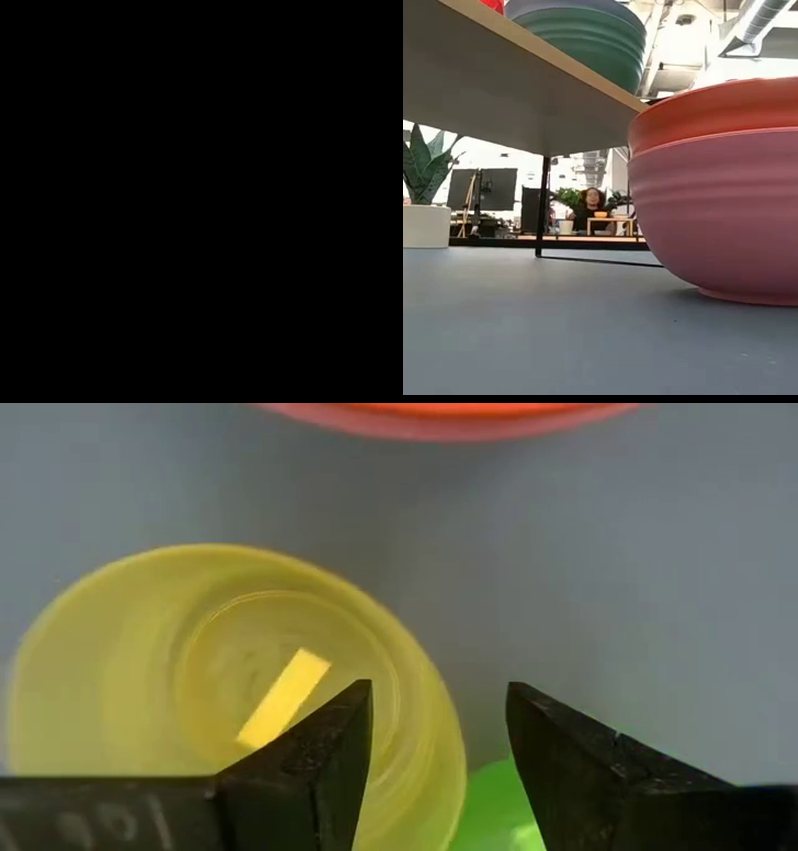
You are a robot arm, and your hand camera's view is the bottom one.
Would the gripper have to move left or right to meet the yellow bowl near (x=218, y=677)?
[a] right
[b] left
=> b
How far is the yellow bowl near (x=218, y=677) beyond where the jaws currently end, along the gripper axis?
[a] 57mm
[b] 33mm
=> b
